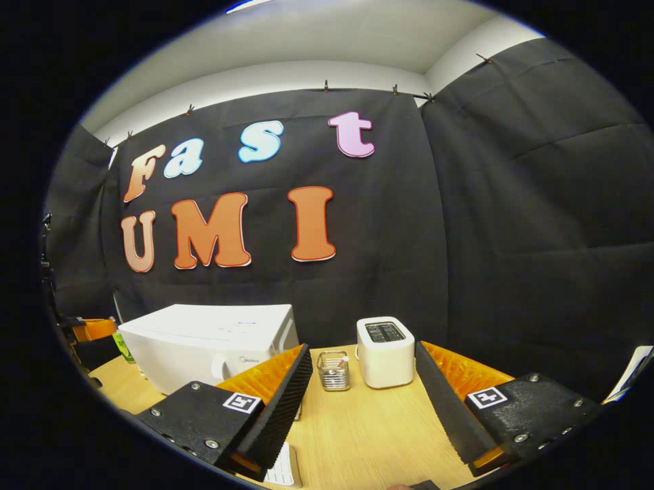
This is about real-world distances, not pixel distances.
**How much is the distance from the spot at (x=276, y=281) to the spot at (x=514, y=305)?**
approx 0.818 m

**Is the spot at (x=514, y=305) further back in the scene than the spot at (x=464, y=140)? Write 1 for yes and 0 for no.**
0

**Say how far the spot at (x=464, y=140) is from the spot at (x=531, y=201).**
Around 0.433 m.

